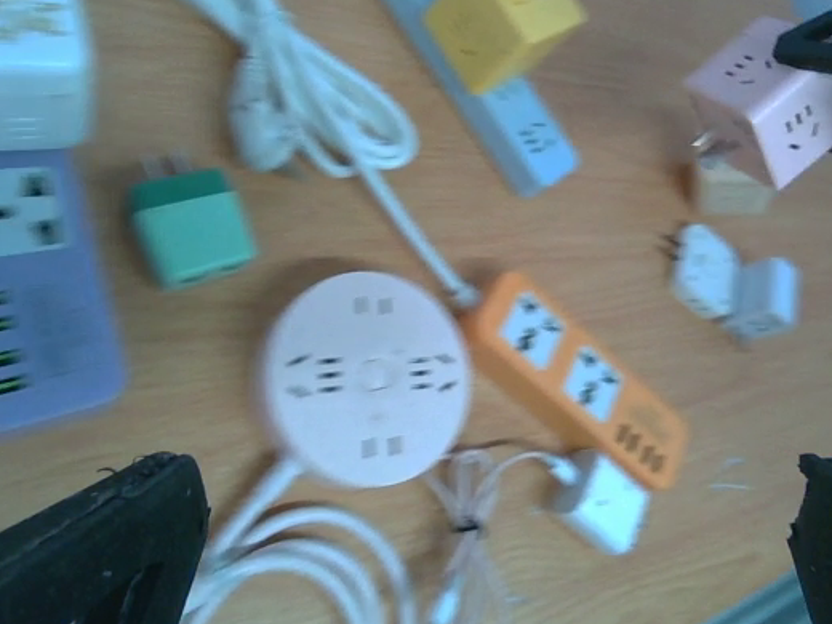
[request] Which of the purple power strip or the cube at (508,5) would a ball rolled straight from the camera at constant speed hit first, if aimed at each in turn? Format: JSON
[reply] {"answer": "the purple power strip"}
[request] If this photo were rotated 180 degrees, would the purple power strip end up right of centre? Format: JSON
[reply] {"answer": "yes"}
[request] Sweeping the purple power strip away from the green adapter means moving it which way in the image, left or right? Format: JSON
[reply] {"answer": "left"}
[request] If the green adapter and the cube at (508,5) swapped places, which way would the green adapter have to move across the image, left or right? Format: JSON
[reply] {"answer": "right"}
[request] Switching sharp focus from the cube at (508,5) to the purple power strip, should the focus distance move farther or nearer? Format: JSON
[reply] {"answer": "nearer"}
